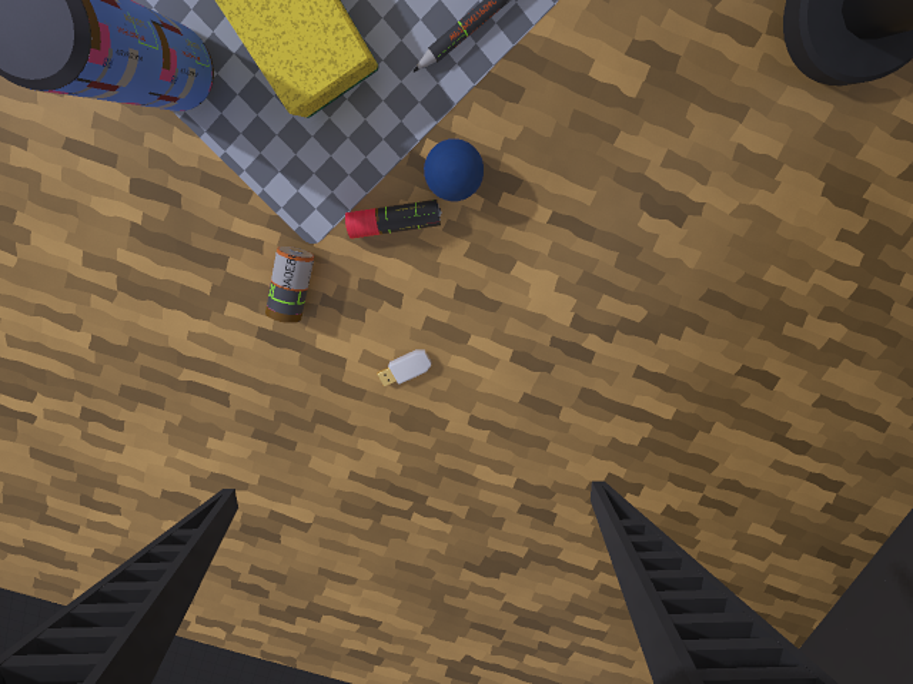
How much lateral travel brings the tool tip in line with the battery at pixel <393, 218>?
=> Approximately 1.2 inches left.
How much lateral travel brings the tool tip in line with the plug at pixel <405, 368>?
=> Approximately 1.0 inches left.
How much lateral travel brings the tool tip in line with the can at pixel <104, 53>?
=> Approximately 5.8 inches left.
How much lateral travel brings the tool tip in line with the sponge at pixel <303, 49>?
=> Approximately 3.0 inches left.
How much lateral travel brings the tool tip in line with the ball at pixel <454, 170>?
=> Approximately 0.5 inches right.
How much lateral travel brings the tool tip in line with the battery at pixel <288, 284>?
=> Approximately 4.1 inches left.
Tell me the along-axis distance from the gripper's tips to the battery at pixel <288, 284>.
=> About 10.1 inches.
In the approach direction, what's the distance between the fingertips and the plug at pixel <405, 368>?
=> 10.7 inches ahead.
